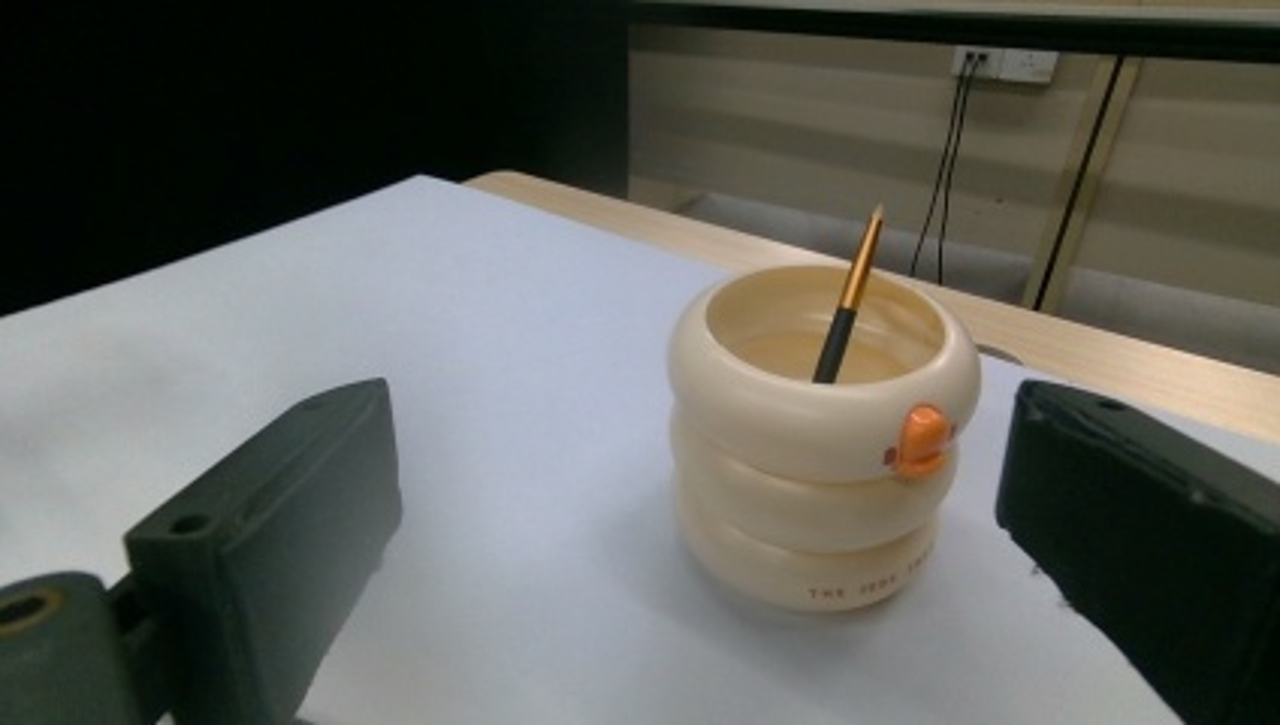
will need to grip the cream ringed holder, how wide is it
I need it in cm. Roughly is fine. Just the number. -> 9
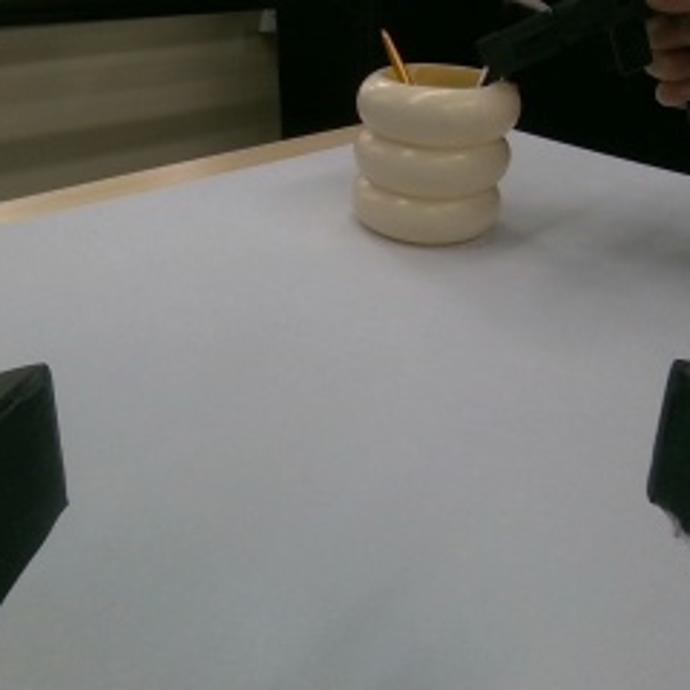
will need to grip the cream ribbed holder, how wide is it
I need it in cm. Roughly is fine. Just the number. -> 10
